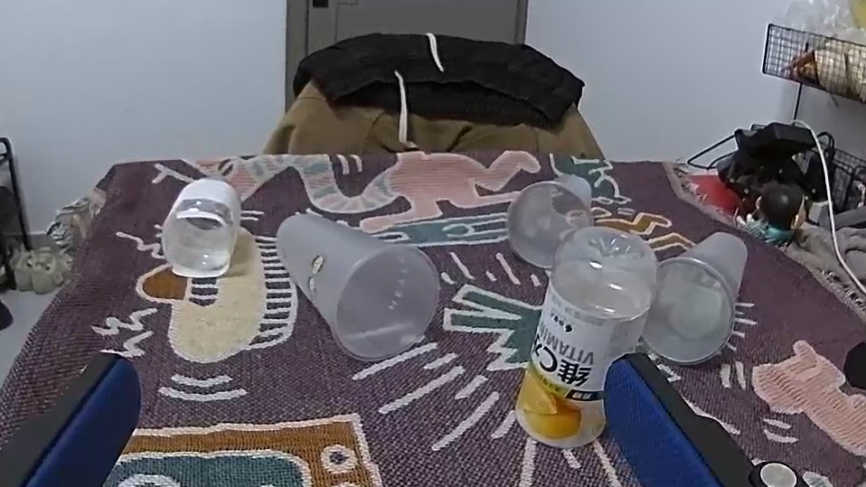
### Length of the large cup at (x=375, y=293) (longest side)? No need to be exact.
~12 cm

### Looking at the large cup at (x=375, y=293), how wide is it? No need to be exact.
~7 cm

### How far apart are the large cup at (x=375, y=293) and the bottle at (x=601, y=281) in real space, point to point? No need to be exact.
~15 cm

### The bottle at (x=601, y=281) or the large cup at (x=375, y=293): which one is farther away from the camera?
the large cup

